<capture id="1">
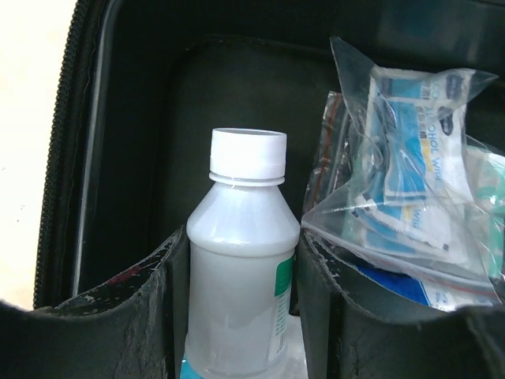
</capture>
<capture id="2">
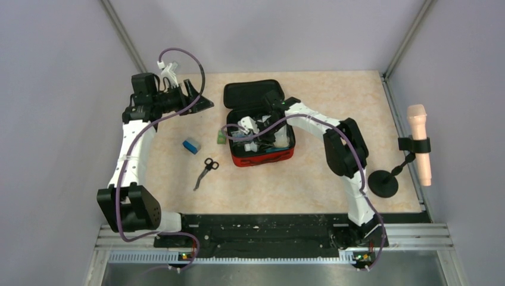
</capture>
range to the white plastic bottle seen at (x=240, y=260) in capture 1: 11.8 centimetres
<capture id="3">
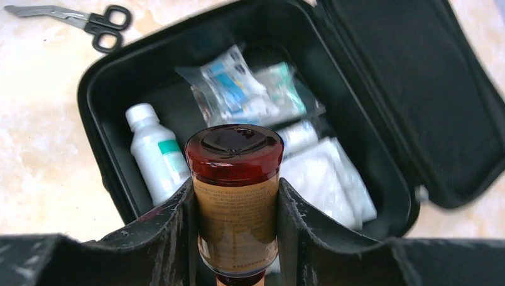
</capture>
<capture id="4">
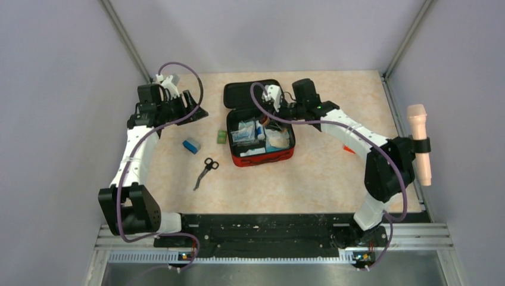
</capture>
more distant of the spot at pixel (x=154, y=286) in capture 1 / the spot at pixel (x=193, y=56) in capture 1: The spot at pixel (x=193, y=56) in capture 1
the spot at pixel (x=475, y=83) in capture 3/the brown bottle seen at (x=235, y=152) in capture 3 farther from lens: The spot at pixel (x=475, y=83) in capture 3
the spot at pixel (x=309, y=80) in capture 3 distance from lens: 30.3 centimetres
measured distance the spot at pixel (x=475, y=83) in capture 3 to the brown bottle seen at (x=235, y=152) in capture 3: 33.5 centimetres
